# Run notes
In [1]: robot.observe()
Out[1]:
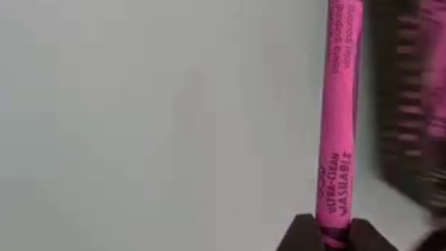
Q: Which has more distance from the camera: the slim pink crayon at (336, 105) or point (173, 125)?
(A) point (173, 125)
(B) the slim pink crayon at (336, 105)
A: (A)
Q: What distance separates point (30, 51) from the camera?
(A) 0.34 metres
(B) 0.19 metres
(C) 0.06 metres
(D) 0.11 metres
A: (B)
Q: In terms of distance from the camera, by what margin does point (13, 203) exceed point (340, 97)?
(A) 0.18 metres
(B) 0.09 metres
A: (B)
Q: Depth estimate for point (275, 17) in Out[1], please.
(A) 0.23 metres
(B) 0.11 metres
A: (A)
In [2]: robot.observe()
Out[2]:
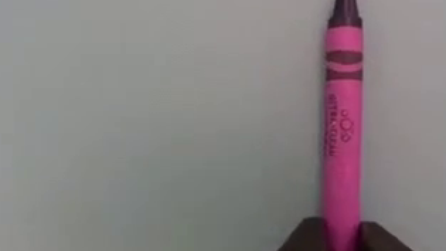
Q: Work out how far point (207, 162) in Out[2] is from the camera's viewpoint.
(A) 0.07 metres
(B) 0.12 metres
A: (B)
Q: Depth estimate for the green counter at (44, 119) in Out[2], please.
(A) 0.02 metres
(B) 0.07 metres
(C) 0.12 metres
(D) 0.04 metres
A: (C)
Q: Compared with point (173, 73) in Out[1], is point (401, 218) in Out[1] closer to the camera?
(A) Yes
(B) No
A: (B)
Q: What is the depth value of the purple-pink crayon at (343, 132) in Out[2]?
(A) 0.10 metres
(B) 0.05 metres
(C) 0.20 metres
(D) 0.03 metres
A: (A)
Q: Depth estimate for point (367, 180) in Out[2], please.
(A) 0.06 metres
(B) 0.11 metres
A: (B)
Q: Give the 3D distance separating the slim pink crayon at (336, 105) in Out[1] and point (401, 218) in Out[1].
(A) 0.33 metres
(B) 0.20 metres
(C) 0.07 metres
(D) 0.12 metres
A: (B)
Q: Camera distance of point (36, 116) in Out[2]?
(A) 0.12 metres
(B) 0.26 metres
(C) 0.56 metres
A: (A)
